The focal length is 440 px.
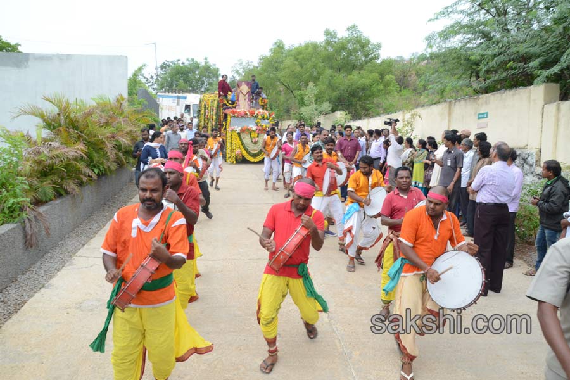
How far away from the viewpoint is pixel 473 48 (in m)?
12.0

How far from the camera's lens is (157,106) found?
30.7 meters

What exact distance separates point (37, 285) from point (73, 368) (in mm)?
2200

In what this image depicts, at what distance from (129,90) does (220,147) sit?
14.5 metres

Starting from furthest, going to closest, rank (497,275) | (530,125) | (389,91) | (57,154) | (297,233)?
(389,91)
(530,125)
(57,154)
(497,275)
(297,233)

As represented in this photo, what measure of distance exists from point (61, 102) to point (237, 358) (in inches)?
284

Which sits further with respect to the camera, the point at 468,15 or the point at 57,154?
the point at 468,15

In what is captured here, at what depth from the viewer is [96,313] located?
16.2ft

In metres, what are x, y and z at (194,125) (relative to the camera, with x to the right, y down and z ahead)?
(-5.91, -4.18, 28.55)

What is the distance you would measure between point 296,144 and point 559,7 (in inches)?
245

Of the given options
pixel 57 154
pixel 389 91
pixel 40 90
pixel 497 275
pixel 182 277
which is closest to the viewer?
pixel 182 277

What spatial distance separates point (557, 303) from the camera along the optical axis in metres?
2.01

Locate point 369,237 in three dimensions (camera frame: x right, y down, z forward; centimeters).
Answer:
(127, 72, 657)

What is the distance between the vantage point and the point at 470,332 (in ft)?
15.7

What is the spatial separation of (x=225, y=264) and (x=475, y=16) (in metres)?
9.93

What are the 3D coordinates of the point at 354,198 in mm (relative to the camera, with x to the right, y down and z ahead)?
(1049, 128, 6582)

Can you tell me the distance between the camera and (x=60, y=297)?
5312mm

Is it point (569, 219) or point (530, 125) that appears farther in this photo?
point (530, 125)

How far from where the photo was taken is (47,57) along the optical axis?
15.4 meters

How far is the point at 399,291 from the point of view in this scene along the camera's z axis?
13.3ft

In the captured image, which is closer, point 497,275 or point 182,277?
point 182,277

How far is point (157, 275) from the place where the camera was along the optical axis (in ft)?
10.4

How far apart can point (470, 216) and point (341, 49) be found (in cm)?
2578
